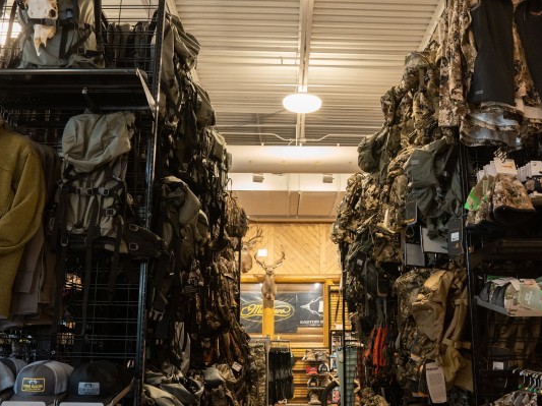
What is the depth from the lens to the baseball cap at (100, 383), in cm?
264.3
